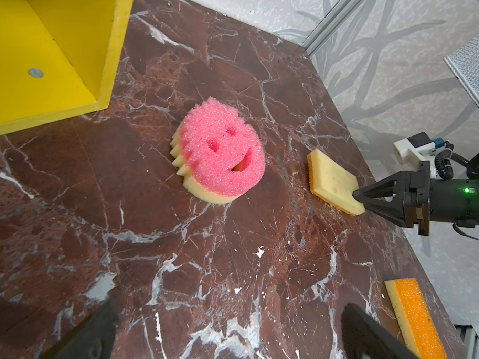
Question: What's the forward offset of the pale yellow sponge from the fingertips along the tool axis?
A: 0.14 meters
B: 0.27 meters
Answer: B

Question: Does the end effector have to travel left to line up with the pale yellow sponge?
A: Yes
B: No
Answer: B

